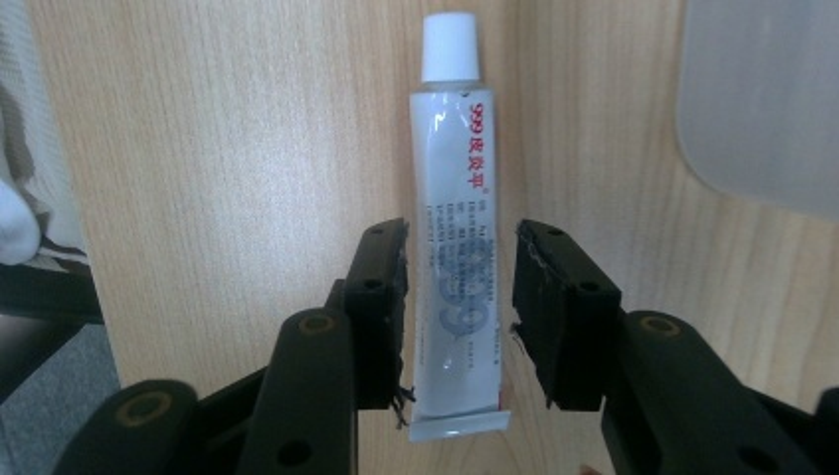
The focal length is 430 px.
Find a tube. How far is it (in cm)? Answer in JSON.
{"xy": [456, 216], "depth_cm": 11.7}
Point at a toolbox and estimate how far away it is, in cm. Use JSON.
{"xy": [760, 97], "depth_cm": 12.5}
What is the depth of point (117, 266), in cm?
13.7
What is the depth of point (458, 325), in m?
0.129
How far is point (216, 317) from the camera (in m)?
0.142
